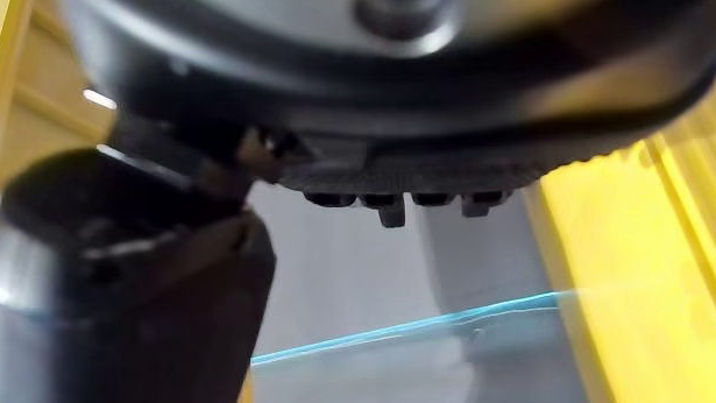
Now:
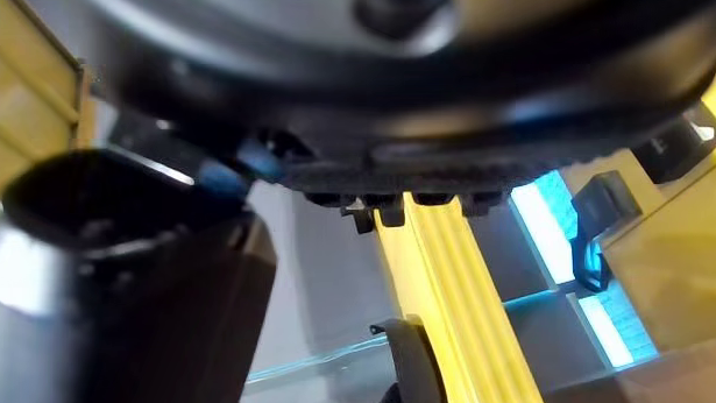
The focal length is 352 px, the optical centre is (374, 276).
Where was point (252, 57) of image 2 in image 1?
moved
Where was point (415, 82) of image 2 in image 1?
on the gripper
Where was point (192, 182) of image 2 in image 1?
moved
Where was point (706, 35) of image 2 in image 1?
on the gripper
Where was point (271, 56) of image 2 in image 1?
moved
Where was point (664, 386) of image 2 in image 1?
out of view
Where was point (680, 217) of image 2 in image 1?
out of view
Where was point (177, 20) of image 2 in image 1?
moved
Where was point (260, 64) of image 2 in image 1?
moved
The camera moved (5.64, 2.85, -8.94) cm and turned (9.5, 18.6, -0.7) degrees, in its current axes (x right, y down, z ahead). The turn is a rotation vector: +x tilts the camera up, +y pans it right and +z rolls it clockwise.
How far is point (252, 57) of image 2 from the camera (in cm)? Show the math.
In image 1: it moved, so can't triangulate
Depth ~ 4.5 cm
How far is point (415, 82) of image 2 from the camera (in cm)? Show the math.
In image 1: it moves with the camera, so can't triangulate
Depth ~ 4.6 cm
